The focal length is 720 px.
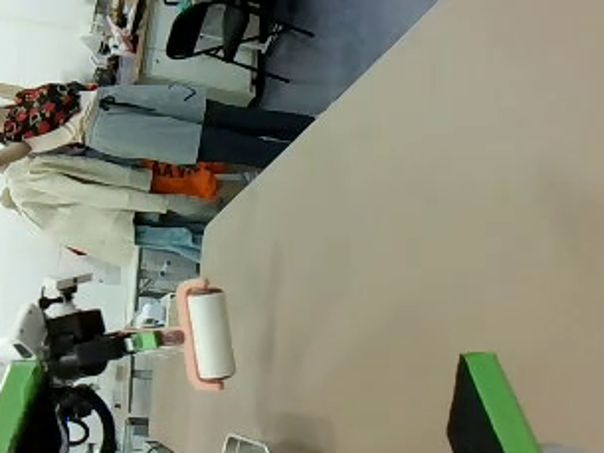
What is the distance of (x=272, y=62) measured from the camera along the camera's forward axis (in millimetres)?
4246

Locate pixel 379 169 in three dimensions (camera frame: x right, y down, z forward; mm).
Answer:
(68, -50, 627)

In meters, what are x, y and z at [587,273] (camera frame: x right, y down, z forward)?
(0.149, 0.026, 0.356)

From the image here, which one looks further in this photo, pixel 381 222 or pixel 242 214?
pixel 242 214

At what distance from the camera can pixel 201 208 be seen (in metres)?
3.305

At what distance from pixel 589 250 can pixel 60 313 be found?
0.750 meters

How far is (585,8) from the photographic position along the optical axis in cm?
37.5

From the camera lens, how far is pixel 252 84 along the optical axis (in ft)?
14.198

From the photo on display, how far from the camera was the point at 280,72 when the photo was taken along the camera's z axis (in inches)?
158.48

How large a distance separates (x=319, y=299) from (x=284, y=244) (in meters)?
0.150

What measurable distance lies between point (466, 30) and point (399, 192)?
0.476ft

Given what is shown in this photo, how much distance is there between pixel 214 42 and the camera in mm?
4128

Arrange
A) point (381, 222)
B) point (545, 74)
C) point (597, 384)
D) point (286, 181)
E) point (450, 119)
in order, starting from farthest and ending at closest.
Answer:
1. point (286, 181)
2. point (381, 222)
3. point (450, 119)
4. point (545, 74)
5. point (597, 384)

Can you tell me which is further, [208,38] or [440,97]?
[208,38]

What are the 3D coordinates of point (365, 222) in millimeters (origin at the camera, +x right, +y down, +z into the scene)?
(56, -3, 637)

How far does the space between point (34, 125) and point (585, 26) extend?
2817 millimetres

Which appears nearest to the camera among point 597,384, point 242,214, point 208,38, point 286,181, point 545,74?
point 597,384

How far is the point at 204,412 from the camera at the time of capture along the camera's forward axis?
1145 mm

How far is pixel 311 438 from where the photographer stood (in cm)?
68.7

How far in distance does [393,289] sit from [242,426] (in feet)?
1.443

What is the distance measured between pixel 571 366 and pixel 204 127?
8.914 ft

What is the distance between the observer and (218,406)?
3.479ft

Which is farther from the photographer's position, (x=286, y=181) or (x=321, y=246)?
(x=286, y=181)
